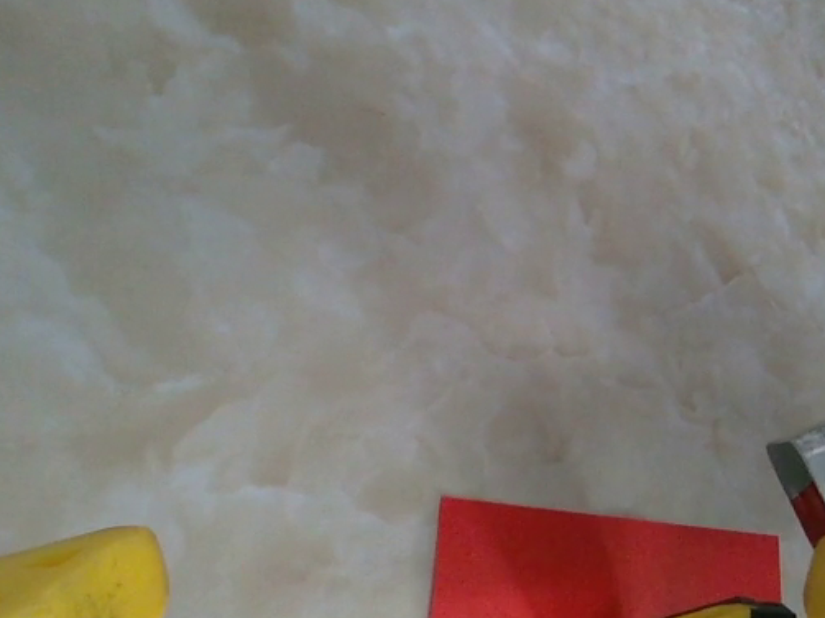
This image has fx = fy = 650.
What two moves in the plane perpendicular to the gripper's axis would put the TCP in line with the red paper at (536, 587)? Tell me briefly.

Go 1.9 centimetres to the right and 11.9 centimetres down.

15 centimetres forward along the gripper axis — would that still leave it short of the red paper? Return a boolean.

false

